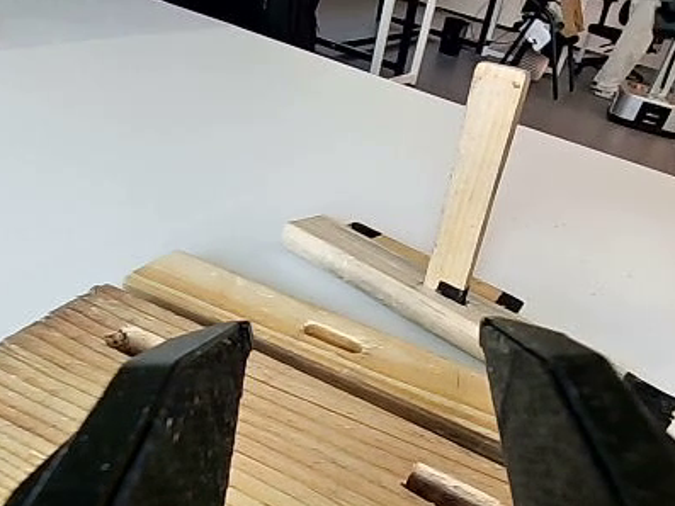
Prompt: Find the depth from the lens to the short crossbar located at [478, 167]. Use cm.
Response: approx. 24.8 cm

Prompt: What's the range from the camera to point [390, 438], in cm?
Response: approx. 19.7 cm

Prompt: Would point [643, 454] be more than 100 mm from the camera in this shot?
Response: no

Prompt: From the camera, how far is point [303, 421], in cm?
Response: approx. 19.8 cm

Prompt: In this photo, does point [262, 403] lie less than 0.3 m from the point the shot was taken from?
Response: yes

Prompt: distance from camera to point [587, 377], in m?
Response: approx. 0.067 m

